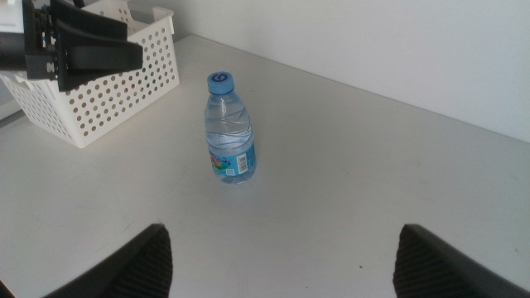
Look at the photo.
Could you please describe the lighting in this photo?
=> Soft, fairly even indoor lighting.
Check whether the bottle at (230, 132) sits less than 70 cm away from the jaw tips. Return a boolean.
=> true
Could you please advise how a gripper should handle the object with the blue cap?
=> Grip it gently around the middle and keep it upright, as thin plastic can crush easily.
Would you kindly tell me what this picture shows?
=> A clear plastic bottle with a blue cap stands on a pale grey surface near a white perforated basket, with a black gripper at the upper left and dark blurry shapes along the bottom edge.
